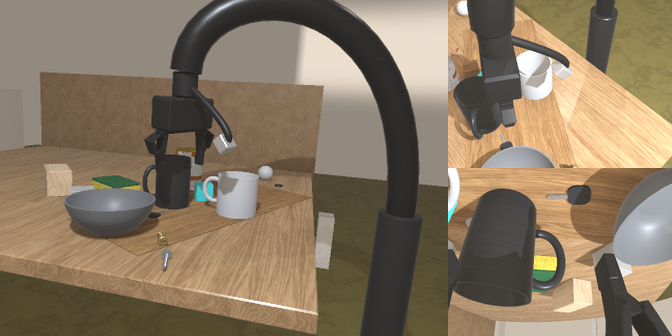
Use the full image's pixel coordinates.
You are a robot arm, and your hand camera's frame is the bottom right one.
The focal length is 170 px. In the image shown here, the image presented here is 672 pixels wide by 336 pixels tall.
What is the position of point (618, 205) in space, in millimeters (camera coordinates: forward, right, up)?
(206, 75, 55)

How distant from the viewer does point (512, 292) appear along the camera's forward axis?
18.7 centimetres

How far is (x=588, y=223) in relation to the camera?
0.234 metres

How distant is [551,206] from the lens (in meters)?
0.202

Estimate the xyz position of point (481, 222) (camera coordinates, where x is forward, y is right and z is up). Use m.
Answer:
(0.149, -0.073, 0.026)

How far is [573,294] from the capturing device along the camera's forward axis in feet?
1.228

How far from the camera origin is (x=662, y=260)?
225 millimetres

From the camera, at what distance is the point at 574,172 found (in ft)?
0.535

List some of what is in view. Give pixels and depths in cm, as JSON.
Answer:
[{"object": "bowl", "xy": [667, 215], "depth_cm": 21.6}, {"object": "key", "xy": [574, 195], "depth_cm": 18.5}]

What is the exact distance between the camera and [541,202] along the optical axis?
0.196 metres

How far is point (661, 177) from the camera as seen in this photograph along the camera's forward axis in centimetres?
12.1
